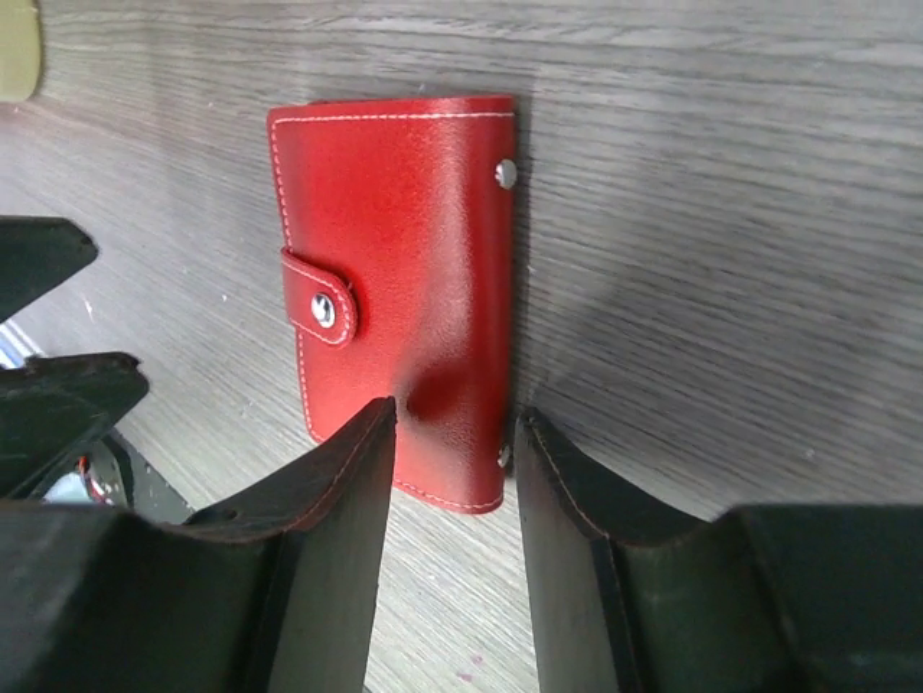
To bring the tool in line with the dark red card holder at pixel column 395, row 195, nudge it left.
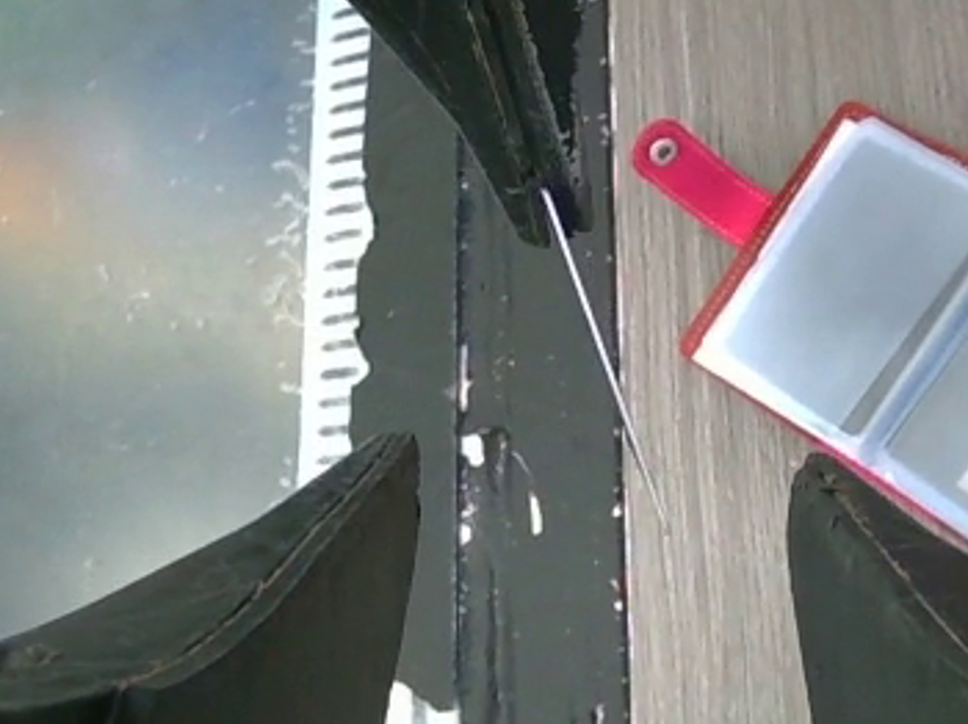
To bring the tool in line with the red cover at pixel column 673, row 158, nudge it right.
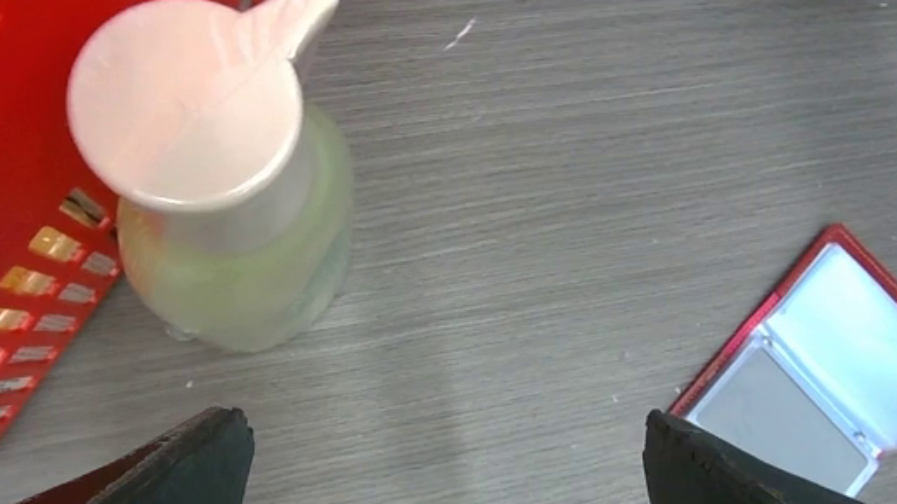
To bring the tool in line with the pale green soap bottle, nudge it left.
